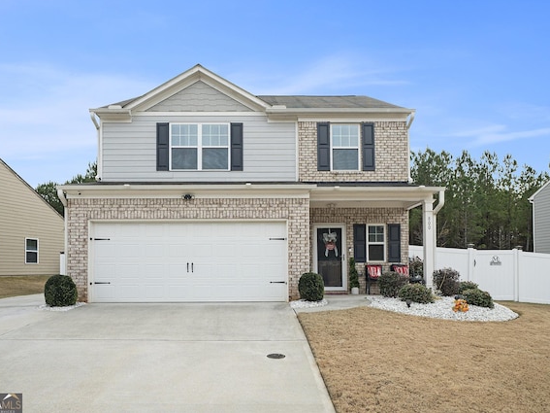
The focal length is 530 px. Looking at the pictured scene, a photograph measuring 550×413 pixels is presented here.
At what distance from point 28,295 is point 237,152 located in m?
9.97

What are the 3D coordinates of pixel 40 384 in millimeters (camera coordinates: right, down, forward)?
(-3232, 2443, 7219)

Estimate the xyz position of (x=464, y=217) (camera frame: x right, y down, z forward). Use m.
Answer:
(11.83, 0.67, 33.04)

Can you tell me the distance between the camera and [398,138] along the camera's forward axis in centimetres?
1622

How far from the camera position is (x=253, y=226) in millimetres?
14089

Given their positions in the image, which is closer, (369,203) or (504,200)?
(369,203)

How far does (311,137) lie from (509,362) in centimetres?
921

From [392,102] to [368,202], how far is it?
409 cm

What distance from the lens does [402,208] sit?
16.4 meters

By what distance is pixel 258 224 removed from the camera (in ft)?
46.3

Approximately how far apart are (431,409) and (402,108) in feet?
37.0

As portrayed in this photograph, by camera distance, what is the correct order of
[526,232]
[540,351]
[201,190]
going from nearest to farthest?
[540,351] < [201,190] < [526,232]

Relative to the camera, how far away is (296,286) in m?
13.8

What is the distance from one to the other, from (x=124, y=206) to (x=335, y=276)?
262 inches

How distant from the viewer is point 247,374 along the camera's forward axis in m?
7.74

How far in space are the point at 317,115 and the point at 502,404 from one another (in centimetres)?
1080

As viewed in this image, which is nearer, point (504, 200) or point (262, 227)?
point (262, 227)

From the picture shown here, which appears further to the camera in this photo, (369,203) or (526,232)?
(526,232)

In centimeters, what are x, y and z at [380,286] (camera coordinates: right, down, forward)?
(284, 213, 1416)

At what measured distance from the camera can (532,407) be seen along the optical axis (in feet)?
21.9

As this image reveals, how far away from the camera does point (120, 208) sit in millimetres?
13904

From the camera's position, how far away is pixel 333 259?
16297 mm

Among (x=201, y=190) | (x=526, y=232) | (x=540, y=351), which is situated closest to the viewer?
(x=540, y=351)
